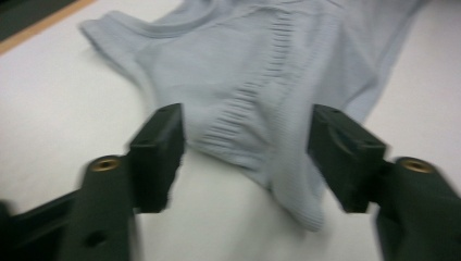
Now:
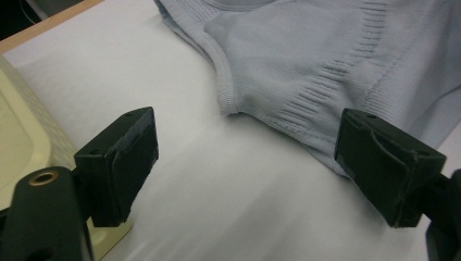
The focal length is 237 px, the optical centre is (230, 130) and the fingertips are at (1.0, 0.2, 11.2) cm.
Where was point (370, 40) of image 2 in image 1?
[277, 60]
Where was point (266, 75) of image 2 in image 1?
[189, 102]
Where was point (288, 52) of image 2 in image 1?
[209, 77]
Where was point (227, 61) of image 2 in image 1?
[154, 92]
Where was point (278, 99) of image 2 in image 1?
[200, 126]
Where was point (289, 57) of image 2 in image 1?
[211, 81]
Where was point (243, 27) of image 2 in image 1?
[168, 56]
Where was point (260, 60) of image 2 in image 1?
[183, 88]
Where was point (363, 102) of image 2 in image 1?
[273, 120]
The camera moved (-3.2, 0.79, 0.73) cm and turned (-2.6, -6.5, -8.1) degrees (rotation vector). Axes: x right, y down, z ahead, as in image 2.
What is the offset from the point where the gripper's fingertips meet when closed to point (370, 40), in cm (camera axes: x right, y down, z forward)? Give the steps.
Match in image 1: (277, 60)
Lens distortion: small
With the camera's turn undone = (277, 60) rotated by (2.6, 6.5, 8.1) degrees = (317, 55)
Shift in x = 317 - 370 = -53 px
Pixels from centre = 317 - 230 = 87 px
Depth = (focal length * move right - pixels from centre * move ahead) / shift = (237 * (-3.2) - 87 * 0.73) / (-53) = (-758.4 - 63.51) / (-53) = -821.91 / (-53) = 15.5 cm
Right of the camera = (x - centre x) * depth / focal length = (370 - 230) * 15.5 / 237 = 9.2 cm
Down from the camera = (y - centre y) * depth / focal length = (40 - 130) * 15.5 / 237 = -5.9 cm
Offset = (right, down, depth) - fingertips = (9.2, -5.9, 15.5) - (1.0, 0.2, 11.2) = (8.2, -6.1, 4.3) cm
Would closing now pinch that exact spot? no
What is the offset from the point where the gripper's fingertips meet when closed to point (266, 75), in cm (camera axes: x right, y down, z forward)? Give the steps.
Match in image 1: (189, 102)
Lens distortion: small
With the camera's turn undone = (189, 102) rotated by (2.6, 6.5, 8.1) degrees = (221, 88)
Shift in x = 221 - 266 = -45 px
Pixels from centre = 221 - 230 = -9 px
Depth = (focal length * move right - pixels from centre * move ahead) / shift = (237 * (-3.2) - (-9) * 0.73) / (-45) = (-758.4 - (-6.57)) / (-45) = -751.83 / (-45) = 16.7 cm
Right of the camera = (x - centre x) * depth / focal length = (266 - 230) * 16.7 / 237 = 2.5 cm
Down from the camera = (y - centre y) * depth / focal length = (75 - 130) * 16.7 / 237 = -3.9 cm
Offset = (right, down, depth) - fingertips = (2.5, -3.9, 16.7) - (1.0, 0.2, 11.2) = (1.5, -4.1, 5.5) cm
Would closing now pinch that exact spot? no
